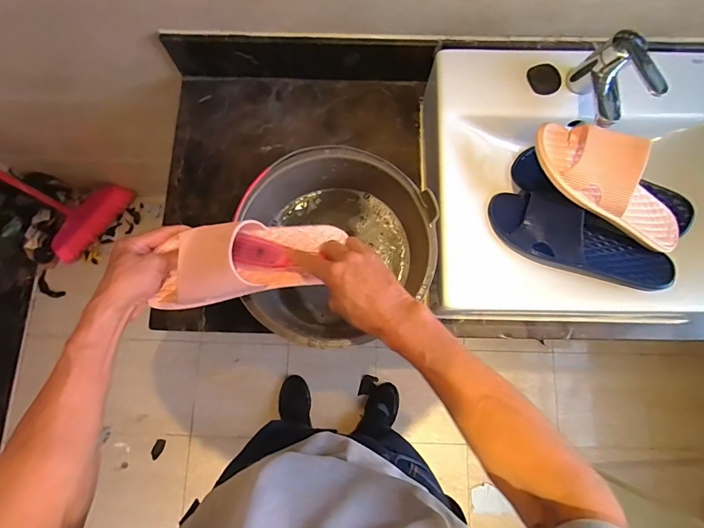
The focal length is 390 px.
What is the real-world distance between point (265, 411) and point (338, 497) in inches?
42.29

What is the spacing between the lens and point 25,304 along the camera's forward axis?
145.5 cm

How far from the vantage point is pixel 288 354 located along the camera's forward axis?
1363 mm

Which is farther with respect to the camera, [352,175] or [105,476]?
[105,476]

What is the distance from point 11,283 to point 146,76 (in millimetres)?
926

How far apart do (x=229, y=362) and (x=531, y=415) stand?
119.6 cm

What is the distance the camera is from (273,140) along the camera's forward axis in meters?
0.76

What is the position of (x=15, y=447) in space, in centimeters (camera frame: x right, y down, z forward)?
(-28.6, 15.6, 33.5)

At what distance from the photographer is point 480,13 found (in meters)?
0.62

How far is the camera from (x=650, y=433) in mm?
1239

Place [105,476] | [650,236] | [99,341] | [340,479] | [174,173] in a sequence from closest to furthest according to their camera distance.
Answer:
1. [340,479]
2. [99,341]
3. [650,236]
4. [174,173]
5. [105,476]

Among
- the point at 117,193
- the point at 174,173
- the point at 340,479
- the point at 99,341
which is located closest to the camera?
the point at 340,479

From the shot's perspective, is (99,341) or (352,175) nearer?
(99,341)

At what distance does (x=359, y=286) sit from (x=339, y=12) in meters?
0.48

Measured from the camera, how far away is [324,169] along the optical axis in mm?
592

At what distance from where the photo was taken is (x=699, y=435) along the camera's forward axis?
113.5cm

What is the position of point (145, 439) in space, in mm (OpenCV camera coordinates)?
(-699, 593, 1333)

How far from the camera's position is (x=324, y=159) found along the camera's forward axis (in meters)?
0.57

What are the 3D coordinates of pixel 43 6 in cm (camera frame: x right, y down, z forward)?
(-76.8, -64.1, 98.1)

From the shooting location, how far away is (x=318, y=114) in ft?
2.49

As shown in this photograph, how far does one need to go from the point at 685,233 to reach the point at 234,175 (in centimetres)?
74.6

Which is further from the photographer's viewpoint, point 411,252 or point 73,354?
point 411,252

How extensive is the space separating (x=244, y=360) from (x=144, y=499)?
0.52 meters
